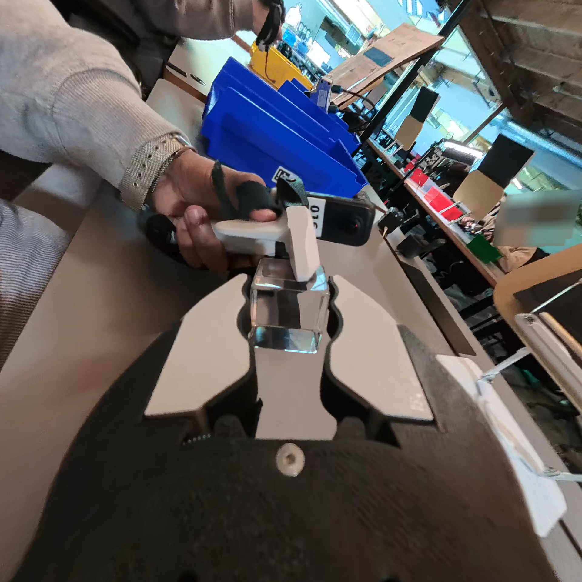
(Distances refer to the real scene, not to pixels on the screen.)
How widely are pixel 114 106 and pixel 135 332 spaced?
0.174 metres

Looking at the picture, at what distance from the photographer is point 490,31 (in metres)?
4.703

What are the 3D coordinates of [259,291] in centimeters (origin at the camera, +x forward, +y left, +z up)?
(11.5, 1.5, 0.0)

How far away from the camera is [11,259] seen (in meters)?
0.236

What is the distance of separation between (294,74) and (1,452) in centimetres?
146.3

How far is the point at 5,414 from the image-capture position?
0.396 ft

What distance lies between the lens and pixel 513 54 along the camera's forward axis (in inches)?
192.30

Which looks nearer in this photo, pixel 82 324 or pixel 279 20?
pixel 82 324

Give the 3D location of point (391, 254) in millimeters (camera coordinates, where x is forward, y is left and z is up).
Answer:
(621, -256, 94)

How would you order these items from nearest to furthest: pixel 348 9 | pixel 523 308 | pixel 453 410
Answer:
pixel 453 410
pixel 523 308
pixel 348 9

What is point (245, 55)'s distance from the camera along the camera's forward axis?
1194mm

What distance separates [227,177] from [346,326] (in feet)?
0.482

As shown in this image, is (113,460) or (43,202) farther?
(43,202)

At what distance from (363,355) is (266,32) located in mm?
938

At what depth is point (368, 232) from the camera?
24.6cm

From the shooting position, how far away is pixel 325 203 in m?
0.240

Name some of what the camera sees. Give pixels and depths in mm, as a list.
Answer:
- grey table [94, 315]: 169 mm
- yellow bin [277, 67]: 1085 mm

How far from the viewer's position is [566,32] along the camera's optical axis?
11.751ft
